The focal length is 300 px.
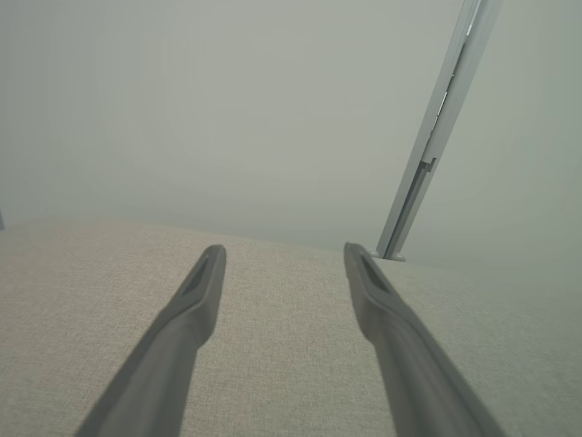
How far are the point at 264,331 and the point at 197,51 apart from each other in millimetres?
517

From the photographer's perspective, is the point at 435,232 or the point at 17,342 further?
the point at 435,232

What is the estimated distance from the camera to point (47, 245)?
1.154 ft

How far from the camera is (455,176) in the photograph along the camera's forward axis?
2.288 feet

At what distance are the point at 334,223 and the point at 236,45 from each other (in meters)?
0.432

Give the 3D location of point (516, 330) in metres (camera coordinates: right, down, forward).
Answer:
(0.267, 0.133, 0.352)

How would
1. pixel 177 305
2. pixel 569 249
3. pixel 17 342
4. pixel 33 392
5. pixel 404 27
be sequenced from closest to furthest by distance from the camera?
pixel 177 305
pixel 33 392
pixel 17 342
pixel 404 27
pixel 569 249

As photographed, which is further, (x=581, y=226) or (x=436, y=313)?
(x=581, y=226)

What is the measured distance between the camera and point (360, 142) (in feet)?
2.135

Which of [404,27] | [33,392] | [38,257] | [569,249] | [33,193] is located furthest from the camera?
[569,249]

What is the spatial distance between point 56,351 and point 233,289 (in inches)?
6.22

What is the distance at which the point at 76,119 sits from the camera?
587 mm

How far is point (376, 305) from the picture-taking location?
0.078m

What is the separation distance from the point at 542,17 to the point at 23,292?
91.2 cm

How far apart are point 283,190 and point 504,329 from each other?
1.545 feet

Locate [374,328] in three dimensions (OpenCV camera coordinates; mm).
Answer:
(22, 29, 79)

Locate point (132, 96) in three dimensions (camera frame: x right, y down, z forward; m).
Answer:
(-0.310, -0.238, 0.576)

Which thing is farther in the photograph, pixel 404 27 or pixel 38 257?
pixel 404 27

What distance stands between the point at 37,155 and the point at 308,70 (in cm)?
59.3

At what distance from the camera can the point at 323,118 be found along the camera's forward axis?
623 millimetres

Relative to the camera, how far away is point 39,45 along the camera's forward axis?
518mm

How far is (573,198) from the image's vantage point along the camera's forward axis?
708 millimetres

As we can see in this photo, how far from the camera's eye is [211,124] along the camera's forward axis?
612 millimetres
